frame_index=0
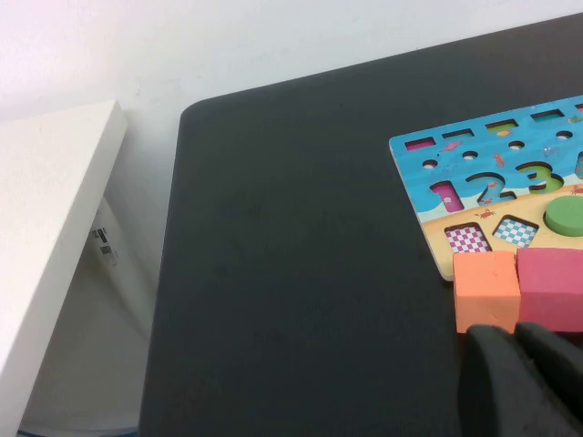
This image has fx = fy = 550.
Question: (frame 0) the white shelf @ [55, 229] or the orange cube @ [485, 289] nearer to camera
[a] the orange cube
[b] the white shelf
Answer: a

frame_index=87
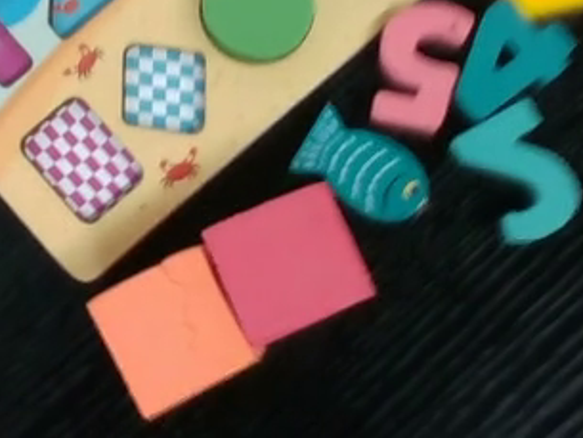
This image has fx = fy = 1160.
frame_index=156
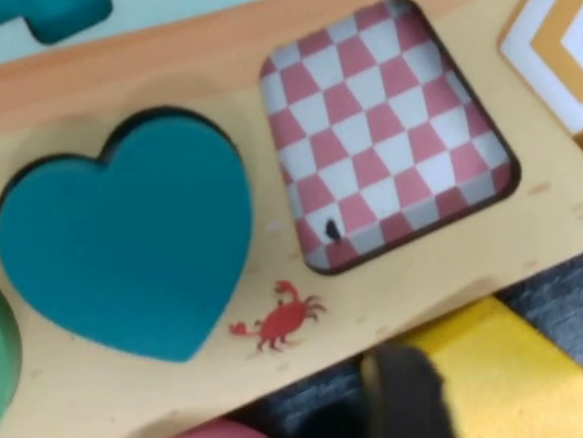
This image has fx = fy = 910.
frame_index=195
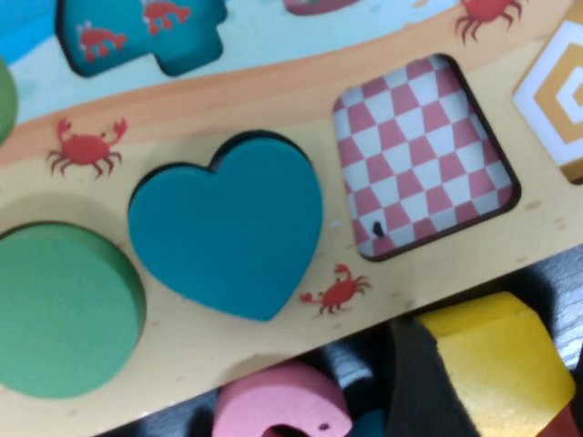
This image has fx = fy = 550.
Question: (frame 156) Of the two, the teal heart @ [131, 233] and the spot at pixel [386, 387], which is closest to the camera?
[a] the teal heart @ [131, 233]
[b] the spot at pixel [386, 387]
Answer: b

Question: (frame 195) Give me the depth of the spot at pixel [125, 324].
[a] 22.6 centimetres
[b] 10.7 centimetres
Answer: b

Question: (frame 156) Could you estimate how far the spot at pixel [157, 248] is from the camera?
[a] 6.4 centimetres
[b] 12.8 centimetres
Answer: b

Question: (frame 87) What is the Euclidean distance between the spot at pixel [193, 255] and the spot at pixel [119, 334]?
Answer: 3.0 centimetres

